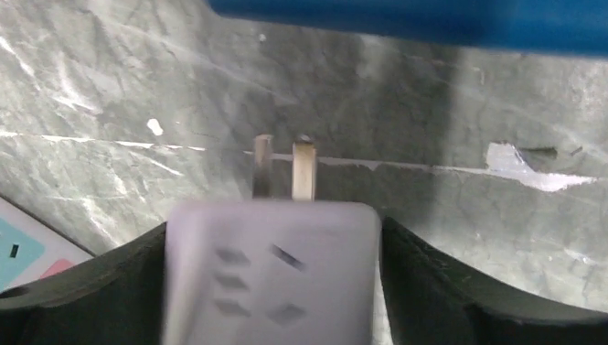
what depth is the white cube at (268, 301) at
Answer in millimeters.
110
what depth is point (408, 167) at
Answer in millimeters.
135
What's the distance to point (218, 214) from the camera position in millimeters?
111
